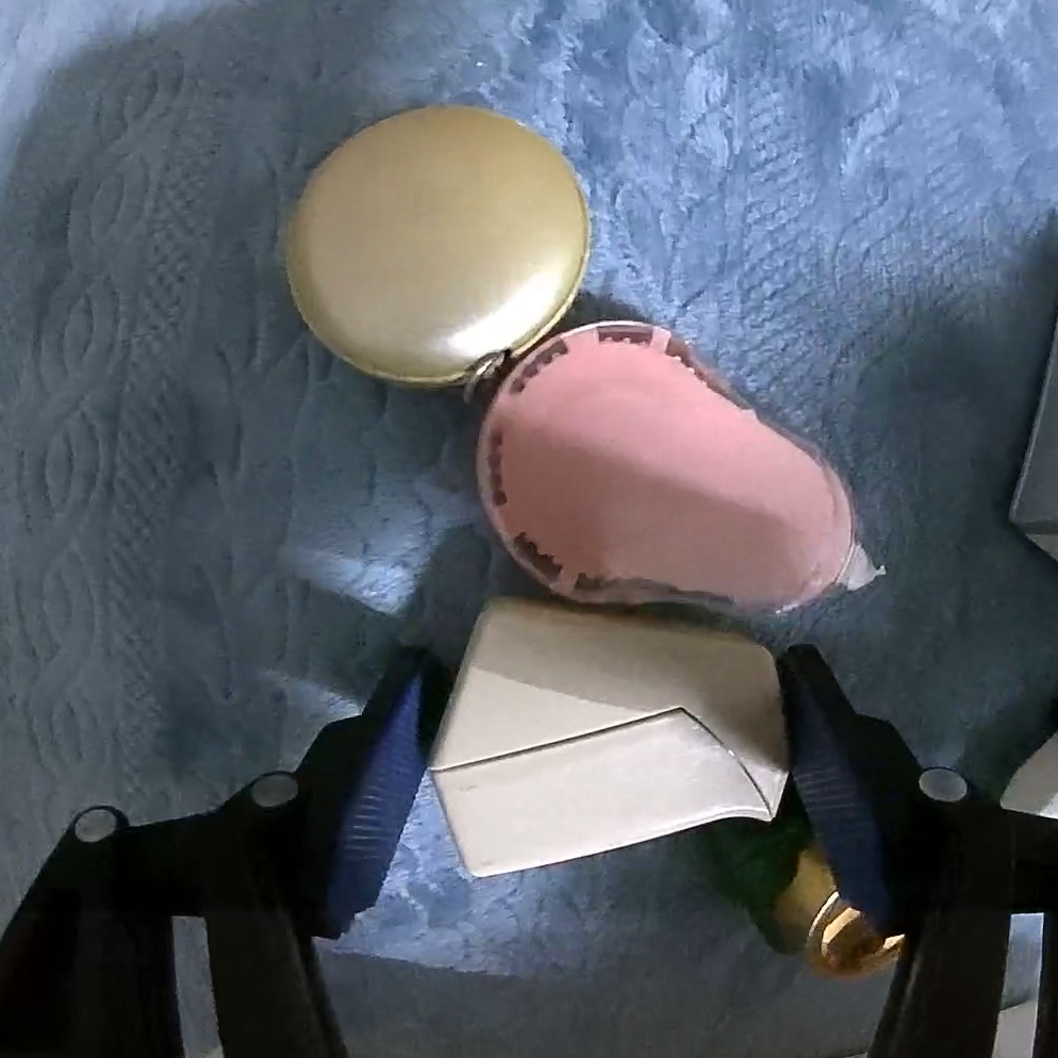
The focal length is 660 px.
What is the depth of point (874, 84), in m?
0.132
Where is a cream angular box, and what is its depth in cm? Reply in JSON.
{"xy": [601, 738], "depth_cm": 9.7}
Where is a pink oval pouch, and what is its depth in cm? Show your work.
Pixel: (665, 472)
Edges: (505, 377), (794, 609)
Size in the image = sqrt((794 - 505)**2 + (609 - 377)**2) = 371 px
Real size ~ 6.3 cm
Distance from the camera = focal length * real size / size in the image = 660 * 6.3 / 371 = 11.2 cm
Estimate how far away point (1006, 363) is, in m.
0.138
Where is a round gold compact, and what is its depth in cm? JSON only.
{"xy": [436, 243], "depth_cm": 10.0}
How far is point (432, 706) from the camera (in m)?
0.107
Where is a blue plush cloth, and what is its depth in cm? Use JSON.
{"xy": [761, 152], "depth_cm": 12.6}
